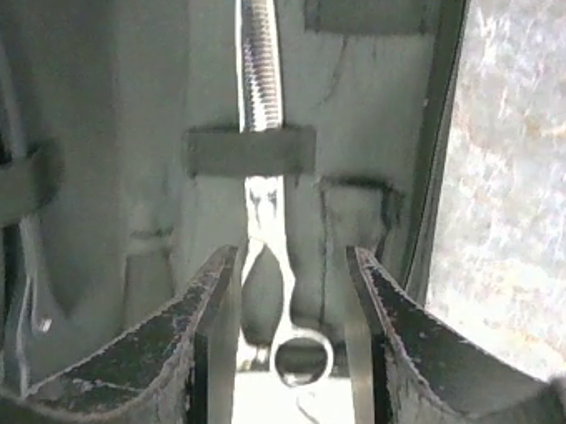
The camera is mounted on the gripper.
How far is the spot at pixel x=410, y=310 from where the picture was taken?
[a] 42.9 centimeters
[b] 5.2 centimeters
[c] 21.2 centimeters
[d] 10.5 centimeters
d
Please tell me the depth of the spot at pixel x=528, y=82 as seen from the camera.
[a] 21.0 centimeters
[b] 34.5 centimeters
a
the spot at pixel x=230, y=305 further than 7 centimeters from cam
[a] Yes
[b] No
a
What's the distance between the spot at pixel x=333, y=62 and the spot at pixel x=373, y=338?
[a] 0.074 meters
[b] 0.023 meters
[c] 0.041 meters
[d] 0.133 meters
d
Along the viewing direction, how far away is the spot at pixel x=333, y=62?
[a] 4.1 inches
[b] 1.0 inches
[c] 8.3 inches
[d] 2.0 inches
c
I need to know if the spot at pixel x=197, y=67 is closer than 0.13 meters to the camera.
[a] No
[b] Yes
a
